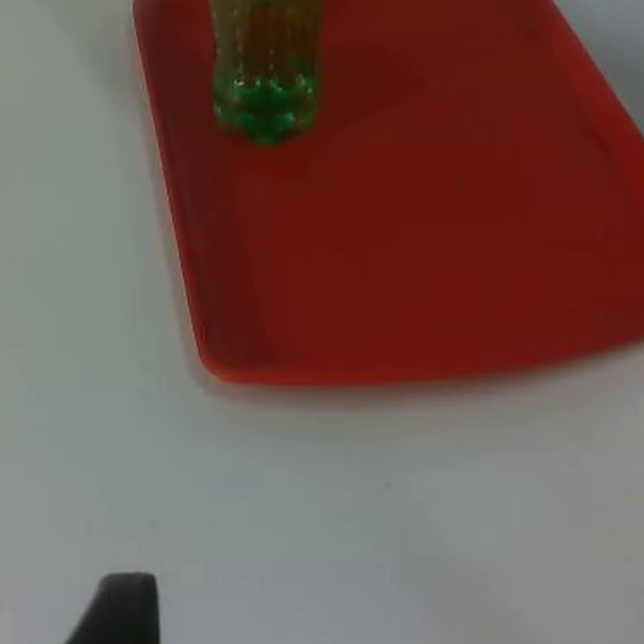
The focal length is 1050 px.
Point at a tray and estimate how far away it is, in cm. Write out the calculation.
Position in the image: (457, 233)
Edge pixels: (169, 196), (622, 108)
Size in pixels = √((622 - 169)² + (196 - 108)²) = 461 px
True size ≈ 25.7 cm
Depth = focal length · true size / size in pixels = 1050 · 25.7 / 461 = 58.5 cm
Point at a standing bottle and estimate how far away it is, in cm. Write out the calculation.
Position in the image: (266, 26)
Edge pixels: (214, 33), (319, 33)
Size in pixels = 319 - 214 = 105 px
True size ≈ 5.7 cm
Depth = focal length · true size / size in pixels = 1050 · 5.7 / 105 = 57.0 cm
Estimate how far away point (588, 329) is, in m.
0.497
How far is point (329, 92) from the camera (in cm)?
63.8
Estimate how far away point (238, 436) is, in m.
0.483
